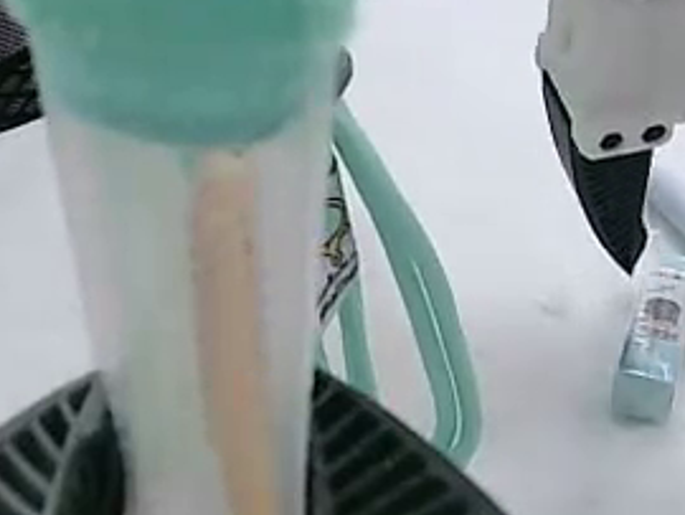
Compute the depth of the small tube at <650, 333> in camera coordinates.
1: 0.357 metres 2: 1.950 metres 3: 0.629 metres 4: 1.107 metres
1: 0.357 metres
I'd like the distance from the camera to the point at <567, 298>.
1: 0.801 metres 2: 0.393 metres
2: 0.393 metres
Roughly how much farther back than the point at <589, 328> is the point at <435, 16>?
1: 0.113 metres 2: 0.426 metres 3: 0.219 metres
3: 0.219 metres
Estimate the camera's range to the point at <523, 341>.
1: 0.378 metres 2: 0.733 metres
1: 0.378 metres
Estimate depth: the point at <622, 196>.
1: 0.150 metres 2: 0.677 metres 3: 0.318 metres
3: 0.318 metres
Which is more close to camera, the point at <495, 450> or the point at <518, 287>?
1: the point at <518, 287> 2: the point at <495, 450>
2: the point at <495, 450>
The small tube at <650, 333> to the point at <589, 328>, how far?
0.026 metres
